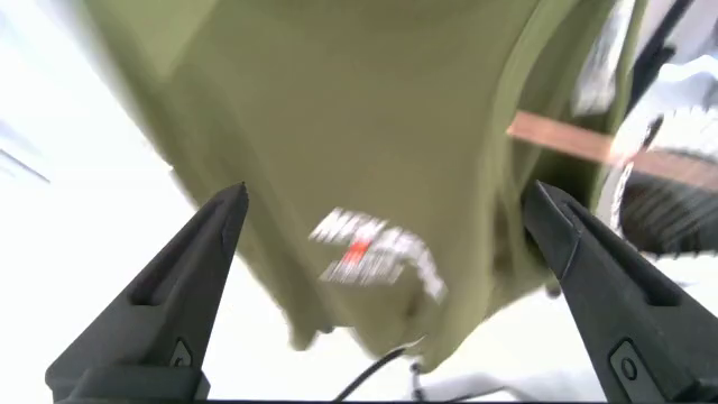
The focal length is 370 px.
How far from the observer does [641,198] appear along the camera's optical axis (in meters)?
1.154

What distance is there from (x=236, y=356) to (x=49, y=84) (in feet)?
3.596

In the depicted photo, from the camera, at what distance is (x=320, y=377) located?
1082mm

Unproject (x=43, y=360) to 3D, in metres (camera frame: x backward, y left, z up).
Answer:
(-1.189, 1.029, -0.521)

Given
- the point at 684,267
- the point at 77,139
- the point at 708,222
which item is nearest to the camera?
the point at 684,267

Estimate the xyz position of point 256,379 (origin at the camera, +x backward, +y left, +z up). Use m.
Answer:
(-1.097, 0.297, -0.537)

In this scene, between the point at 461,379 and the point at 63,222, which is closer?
the point at 461,379

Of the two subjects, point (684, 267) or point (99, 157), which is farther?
point (99, 157)

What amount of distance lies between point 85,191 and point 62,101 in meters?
0.434

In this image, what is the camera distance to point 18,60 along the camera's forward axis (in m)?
1.113

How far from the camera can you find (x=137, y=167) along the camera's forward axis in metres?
1.581

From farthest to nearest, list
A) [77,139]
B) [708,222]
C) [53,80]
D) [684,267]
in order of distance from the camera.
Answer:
[77,139]
[53,80]
[708,222]
[684,267]

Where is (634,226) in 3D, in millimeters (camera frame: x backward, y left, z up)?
(-1168, -916, -74)

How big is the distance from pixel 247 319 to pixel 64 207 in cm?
99.3

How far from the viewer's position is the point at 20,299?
51.62 inches

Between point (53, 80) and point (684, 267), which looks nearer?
point (684, 267)

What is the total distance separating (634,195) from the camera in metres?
1.160

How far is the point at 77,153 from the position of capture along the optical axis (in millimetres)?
1486

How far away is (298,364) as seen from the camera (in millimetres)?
1107

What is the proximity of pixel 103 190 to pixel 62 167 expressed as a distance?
0.212 m

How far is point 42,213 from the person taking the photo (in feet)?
4.928

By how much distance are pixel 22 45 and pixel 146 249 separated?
0.739m

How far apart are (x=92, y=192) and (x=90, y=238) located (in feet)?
0.775
